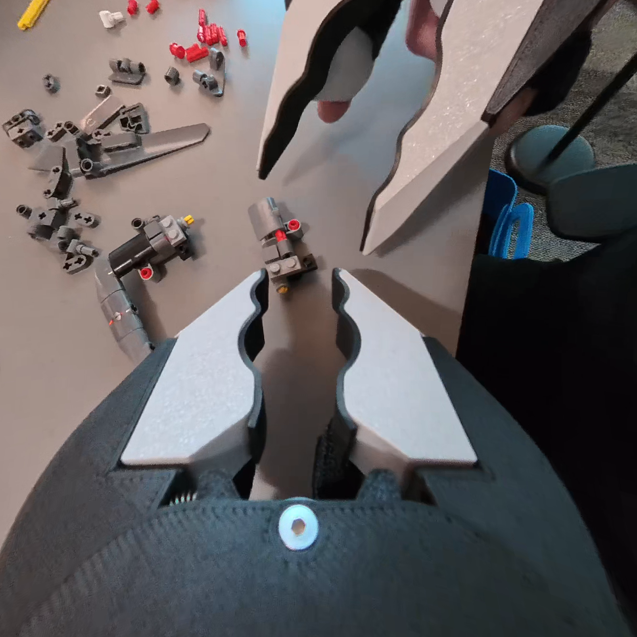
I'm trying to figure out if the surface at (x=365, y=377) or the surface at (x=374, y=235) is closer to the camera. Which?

the surface at (x=365, y=377)

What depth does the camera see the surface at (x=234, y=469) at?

71 millimetres

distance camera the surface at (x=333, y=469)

146 millimetres

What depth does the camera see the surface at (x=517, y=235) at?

673 millimetres

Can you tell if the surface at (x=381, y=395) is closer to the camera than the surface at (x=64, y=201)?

yes

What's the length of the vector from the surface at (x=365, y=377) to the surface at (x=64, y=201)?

214 millimetres

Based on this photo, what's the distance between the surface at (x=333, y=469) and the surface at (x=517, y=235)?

703 millimetres

